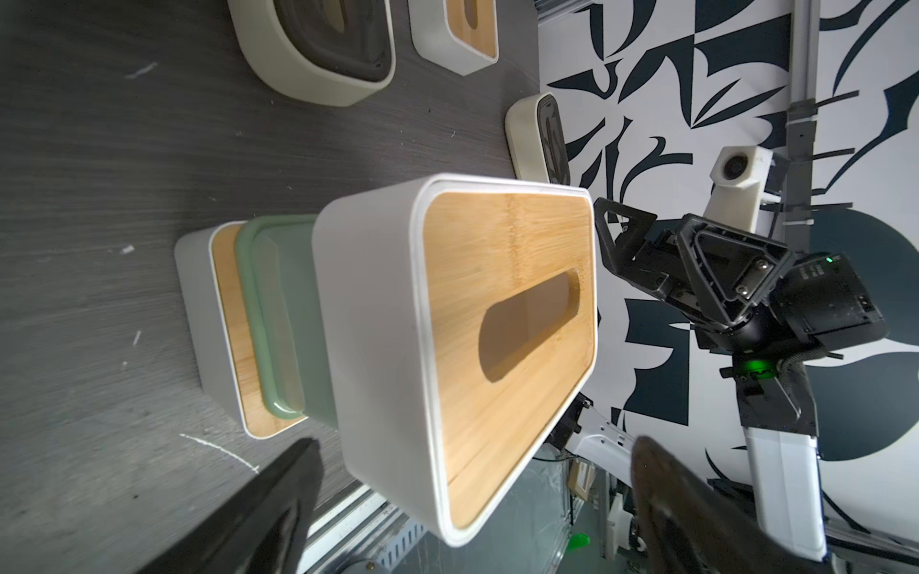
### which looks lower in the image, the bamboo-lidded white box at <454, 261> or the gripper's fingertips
The gripper's fingertips.

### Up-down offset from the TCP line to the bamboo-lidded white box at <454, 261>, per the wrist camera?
0.042 metres up.

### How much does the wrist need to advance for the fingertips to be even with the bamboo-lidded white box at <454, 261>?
0.040 metres.

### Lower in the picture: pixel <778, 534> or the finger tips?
Pixel <778, 534>.

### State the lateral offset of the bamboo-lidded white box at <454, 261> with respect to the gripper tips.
0.005 metres to the left.

